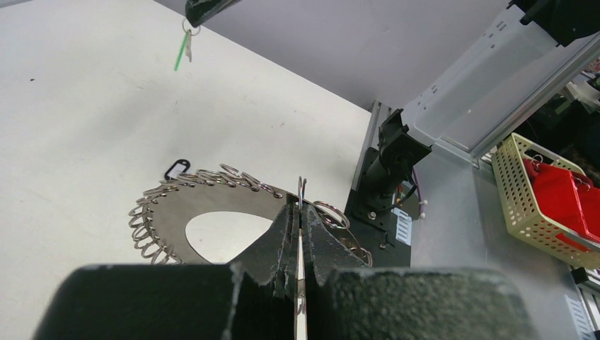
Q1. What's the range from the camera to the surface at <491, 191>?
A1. 72.7 cm.

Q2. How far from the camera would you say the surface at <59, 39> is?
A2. 54.1 cm.

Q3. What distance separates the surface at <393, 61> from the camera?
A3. 73.6 cm.

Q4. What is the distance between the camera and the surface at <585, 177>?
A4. 74.8 cm.

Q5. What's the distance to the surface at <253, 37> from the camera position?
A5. 80.1 cm.

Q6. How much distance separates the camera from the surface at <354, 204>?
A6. 52.7 cm.

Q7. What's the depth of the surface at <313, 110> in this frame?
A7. 66.9 cm.

